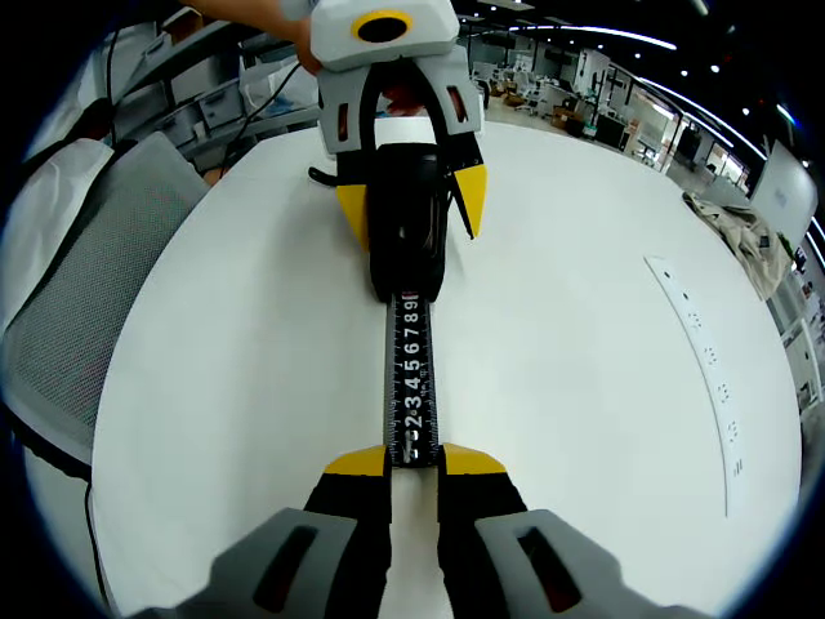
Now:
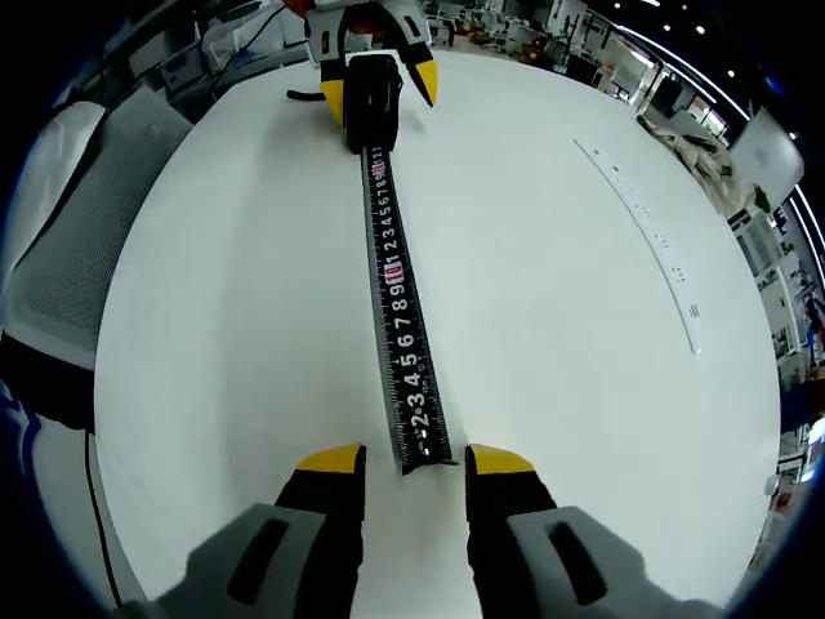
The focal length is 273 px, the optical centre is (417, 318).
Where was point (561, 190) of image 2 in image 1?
[636, 356]
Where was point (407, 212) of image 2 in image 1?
[450, 427]
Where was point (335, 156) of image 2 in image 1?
[356, 302]
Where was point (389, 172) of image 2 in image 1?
[429, 360]
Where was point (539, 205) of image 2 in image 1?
[612, 393]
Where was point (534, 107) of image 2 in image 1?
[597, 208]
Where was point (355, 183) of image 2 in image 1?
[380, 364]
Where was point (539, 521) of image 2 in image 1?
on the gripper
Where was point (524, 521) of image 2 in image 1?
on the gripper
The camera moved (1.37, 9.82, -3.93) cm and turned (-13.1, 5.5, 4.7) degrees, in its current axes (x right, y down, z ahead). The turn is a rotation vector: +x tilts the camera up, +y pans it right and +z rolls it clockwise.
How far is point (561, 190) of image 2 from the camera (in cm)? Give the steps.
In image 1: (636, 356)
Lens distortion: too large to triangulate
Depth by eye ≈ 20.8 cm
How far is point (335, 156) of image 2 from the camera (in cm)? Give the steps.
In image 1: (356, 302)
Lens distortion: too large to triangulate
Depth by eye ≈ 20.4 cm
